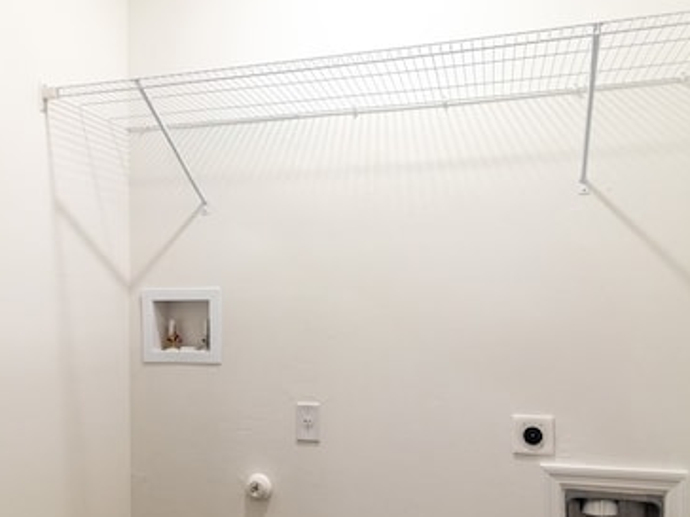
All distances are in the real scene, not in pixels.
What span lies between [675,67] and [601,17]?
0.82 ft

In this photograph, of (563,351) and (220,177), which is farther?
(220,177)

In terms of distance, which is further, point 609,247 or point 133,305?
point 133,305

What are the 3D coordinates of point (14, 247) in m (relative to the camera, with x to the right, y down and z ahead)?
(-0.90, -0.03, 1.45)

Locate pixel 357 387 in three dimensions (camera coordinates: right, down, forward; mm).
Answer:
(37, 417, 1698)

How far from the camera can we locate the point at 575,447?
1545 mm

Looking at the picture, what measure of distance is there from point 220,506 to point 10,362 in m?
0.82

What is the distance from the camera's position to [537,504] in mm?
1544

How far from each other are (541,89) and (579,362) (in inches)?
31.7

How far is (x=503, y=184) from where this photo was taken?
1.65 metres

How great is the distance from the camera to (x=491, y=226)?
5.42 feet

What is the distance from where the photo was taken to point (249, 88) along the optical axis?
6.05 ft

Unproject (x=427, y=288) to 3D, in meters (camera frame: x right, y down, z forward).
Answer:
(0.25, 0.10, 1.67)

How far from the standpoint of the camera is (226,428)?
1.78 metres

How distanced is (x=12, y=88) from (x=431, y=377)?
4.75ft

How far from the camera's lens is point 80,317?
167cm

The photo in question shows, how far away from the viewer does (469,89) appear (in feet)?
5.63

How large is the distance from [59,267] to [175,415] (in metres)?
0.62

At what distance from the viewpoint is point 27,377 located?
1.46 m

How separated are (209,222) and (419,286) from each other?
745mm

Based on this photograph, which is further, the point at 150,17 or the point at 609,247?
the point at 150,17
